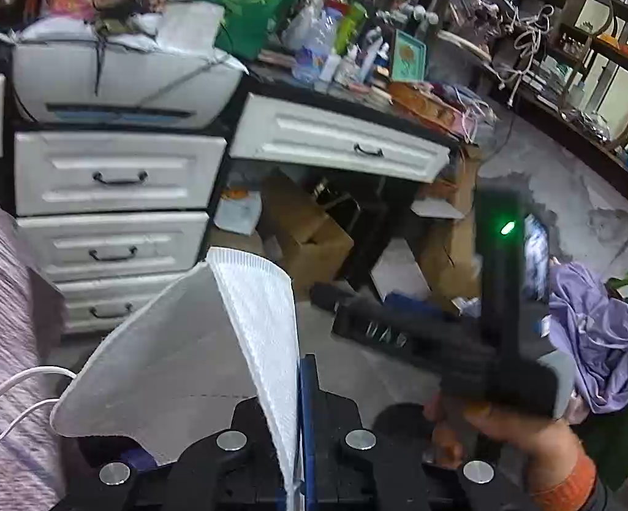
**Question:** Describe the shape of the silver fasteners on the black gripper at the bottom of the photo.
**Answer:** The silver fasteners are round, like flat discs.

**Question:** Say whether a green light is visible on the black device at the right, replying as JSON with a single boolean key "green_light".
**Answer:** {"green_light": true}

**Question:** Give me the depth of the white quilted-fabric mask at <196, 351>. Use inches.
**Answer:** 4.6 inches

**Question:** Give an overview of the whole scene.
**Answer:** A black gripper holds a white face mask in front of a cluttered desk with white drawers and dark handles. Cardboard boxes sit under the desk, and bottles and other small items crowd its top. On the right, a hand with an orange cuff holds a black device near a heap of purple cloth.

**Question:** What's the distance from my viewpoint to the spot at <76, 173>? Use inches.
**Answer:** 23.3 inches

